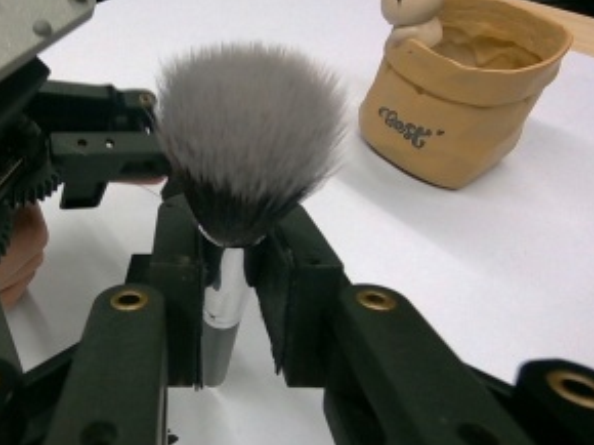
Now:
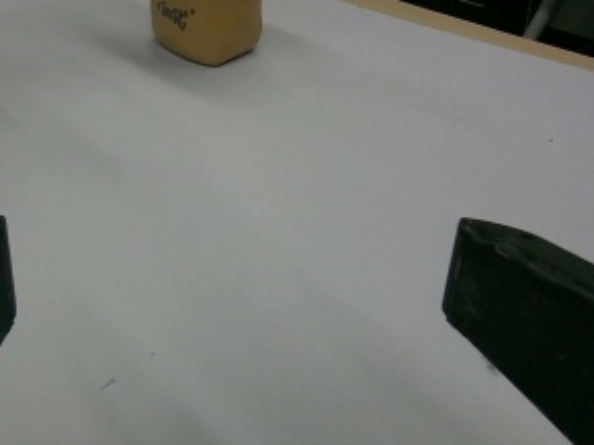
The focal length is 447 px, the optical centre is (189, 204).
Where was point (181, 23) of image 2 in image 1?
[417, 141]
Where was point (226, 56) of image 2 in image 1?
[471, 178]
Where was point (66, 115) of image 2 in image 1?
hidden
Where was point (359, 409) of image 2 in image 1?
out of view
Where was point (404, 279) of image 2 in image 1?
out of view
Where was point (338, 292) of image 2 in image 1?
out of view
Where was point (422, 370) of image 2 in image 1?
out of view
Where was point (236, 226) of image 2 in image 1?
out of view
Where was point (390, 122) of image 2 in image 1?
out of view
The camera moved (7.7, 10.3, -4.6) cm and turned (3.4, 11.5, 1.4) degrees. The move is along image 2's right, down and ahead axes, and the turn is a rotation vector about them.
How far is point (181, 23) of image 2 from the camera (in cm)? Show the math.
Same point in image 1: (417, 141)
Lens distortion: small
With the camera's turn undone = (417, 141) rotated by (-3.4, -11.5, -1.4) degrees = (311, 168)
Disparity in y = 168 − 23 = 145 px
Pixels from centre = 168 − 204 = -36 px
Depth = (focal length × move down − pixels from centre × move ahead) / disparity = (447 × 10.3 − (-36) × (-4.6)) / 145 = (4604.1 − 165.6) / 145 = 4438.5 / 145 = 30.6 cm
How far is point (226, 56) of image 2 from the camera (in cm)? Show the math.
Same point in image 1: (471, 178)
Lens distortion: small
With the camera's turn undone = (471, 178) rotated by (-3.4, -11.5, -1.4) degrees = (358, 201)
Disparity in y = 201 − 56 = 145 px
Pixels from centre = 201 − 204 = -3 px
Depth = (focal length × move down − pixels from centre × move ahead) / disparity = (447 × 10.3 − (-3) × (-4.6)) / 145 = (4604.1 − 13.8) / 145 = 4590.3 / 145 = 31.7 cm
